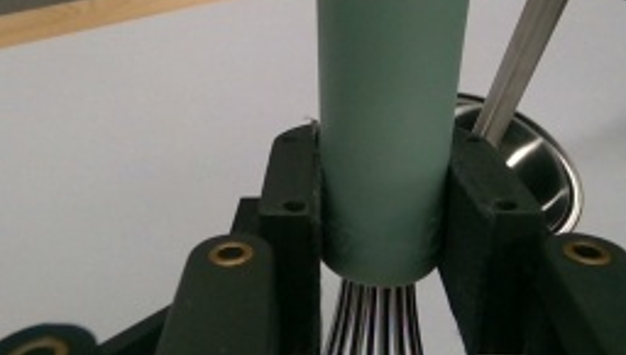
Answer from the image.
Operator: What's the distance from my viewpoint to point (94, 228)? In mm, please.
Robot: 308 millimeters.
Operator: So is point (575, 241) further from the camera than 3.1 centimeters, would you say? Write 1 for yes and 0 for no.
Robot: 1
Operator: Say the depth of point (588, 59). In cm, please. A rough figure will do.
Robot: 46 centimeters.
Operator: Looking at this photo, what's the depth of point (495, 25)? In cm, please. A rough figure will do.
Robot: 48 centimeters.
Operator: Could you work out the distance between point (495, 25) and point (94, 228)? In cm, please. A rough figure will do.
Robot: 38 centimeters.
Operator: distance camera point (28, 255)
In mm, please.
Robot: 294 millimeters.
